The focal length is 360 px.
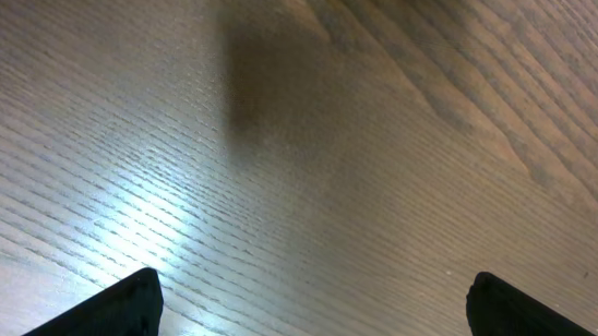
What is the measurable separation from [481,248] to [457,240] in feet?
0.067

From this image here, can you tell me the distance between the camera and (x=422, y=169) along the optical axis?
218 millimetres

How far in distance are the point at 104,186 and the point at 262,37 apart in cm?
11.5

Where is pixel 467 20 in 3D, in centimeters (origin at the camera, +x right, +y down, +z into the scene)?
(10.0, -8.8, 20.4)

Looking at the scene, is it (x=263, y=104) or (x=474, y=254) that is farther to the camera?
(x=474, y=254)

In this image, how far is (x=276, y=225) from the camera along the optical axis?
0.691ft

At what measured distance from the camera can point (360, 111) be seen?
0.672 feet

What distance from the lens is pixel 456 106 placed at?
0.700 feet

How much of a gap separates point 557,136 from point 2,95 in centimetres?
32.1

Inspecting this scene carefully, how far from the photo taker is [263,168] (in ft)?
0.664

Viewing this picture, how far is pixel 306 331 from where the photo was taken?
8.95 inches

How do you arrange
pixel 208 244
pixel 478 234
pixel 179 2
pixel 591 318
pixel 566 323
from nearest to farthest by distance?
pixel 566 323 < pixel 179 2 < pixel 208 244 < pixel 478 234 < pixel 591 318

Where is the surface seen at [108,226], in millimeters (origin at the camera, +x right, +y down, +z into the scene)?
(-102, 31, 196)

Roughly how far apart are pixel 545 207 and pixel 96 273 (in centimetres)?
28.8

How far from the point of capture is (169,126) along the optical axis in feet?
0.625

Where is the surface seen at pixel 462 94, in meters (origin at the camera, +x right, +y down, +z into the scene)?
(0.101, -0.045, 0.213)

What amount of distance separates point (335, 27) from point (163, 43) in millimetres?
91

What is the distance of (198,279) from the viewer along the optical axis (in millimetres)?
210

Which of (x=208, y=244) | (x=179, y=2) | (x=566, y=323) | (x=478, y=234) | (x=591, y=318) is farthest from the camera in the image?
(x=591, y=318)

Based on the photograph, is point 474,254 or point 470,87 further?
point 474,254

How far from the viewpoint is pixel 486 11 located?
0.205m

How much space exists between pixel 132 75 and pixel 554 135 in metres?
0.262

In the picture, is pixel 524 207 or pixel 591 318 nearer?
pixel 524 207
